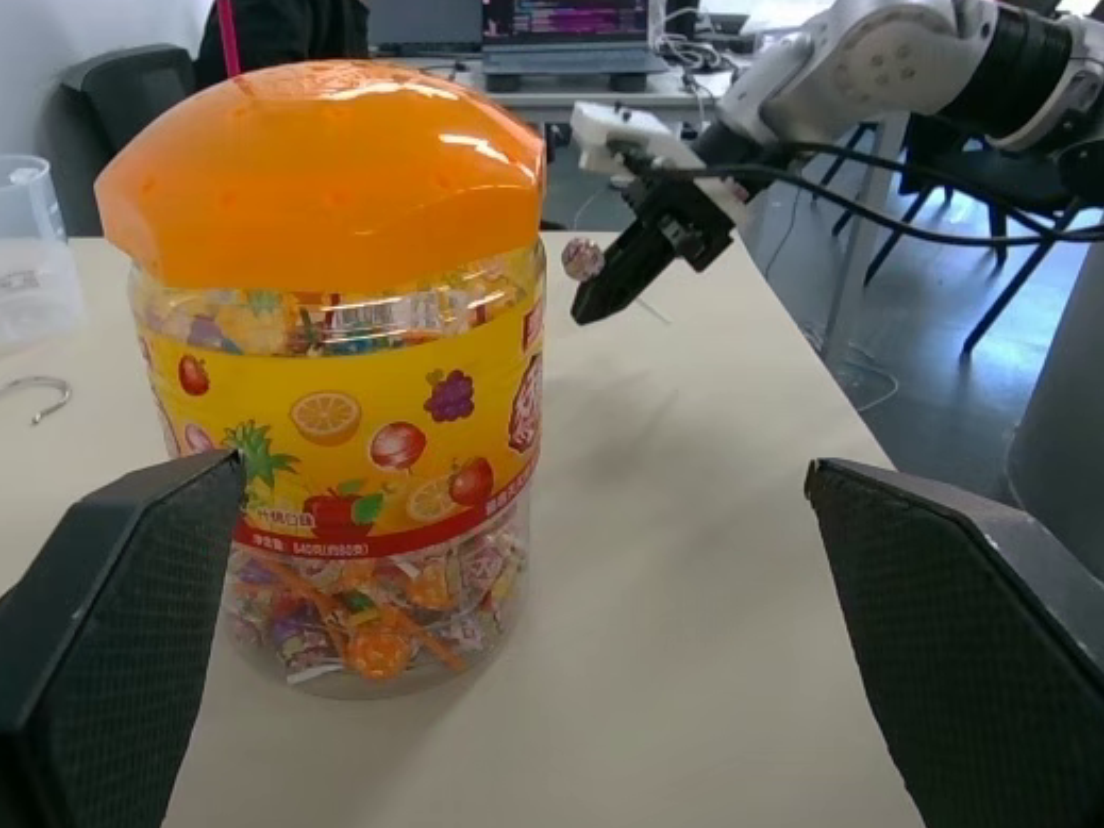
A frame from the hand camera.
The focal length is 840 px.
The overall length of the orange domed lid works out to 14 cm.
